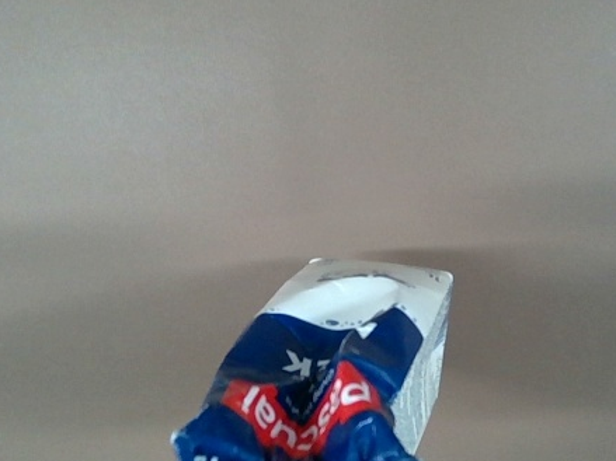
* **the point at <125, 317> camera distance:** 38.5 centimetres
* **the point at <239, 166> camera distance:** 35.2 centimetres
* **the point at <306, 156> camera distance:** 34.4 centimetres
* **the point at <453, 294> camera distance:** 34.7 centimetres
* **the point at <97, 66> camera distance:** 35.3 centimetres
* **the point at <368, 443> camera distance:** 11.7 centimetres
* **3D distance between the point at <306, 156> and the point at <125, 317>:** 17.1 centimetres
